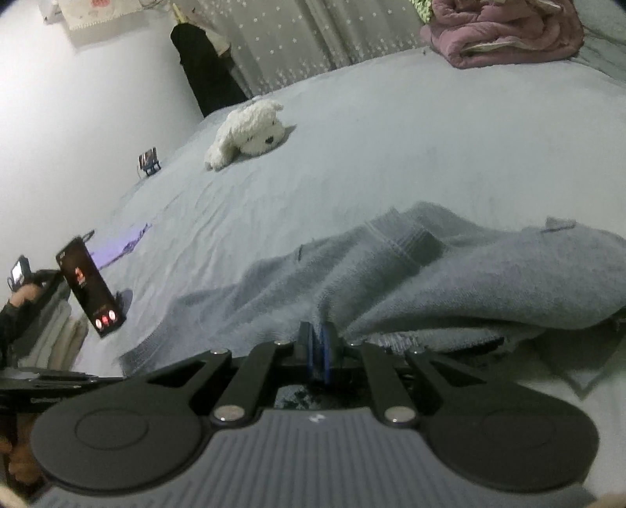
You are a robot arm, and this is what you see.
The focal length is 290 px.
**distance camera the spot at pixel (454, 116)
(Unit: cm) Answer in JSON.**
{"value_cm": 39.9}

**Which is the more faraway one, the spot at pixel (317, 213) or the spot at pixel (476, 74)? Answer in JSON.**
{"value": "spot at pixel (476, 74)"}

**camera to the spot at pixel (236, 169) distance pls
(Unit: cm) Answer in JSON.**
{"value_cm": 60.9}

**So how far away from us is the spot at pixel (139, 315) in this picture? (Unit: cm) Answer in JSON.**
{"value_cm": 35.3}

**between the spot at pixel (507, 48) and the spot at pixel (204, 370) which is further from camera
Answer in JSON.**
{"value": "spot at pixel (507, 48)"}

